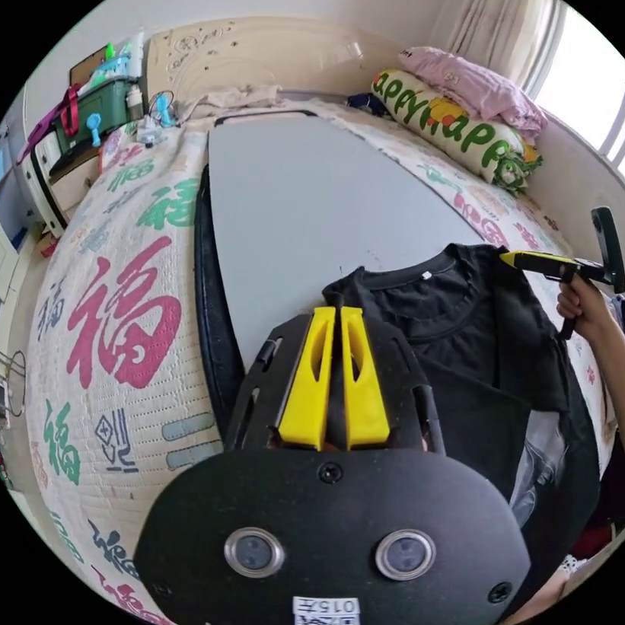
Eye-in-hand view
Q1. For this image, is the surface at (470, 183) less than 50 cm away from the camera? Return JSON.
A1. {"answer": false}

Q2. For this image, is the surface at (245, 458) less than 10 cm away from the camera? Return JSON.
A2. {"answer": true}

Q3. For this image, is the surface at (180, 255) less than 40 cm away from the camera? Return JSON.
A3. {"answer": true}

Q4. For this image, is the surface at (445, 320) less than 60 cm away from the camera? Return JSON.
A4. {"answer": true}

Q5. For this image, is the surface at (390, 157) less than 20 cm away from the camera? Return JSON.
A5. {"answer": false}

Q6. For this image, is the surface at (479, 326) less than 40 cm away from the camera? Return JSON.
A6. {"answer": true}

